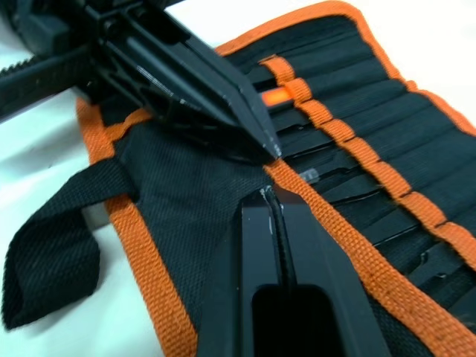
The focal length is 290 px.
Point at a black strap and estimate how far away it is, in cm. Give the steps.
Position in the image: (53, 249)
Opposite edges: (32, 322), (89, 167)
Size in pixels = sqrt((89 - 32)**2 + (322 - 167)**2) = 165 px
Real size ~ 5.3 cm
Depth = focal length * real size / size in pixels = 290 * 5.3 / 165 = 9.3 cm
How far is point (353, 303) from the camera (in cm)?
5.6
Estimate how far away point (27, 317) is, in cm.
8.5
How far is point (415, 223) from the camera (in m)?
0.103
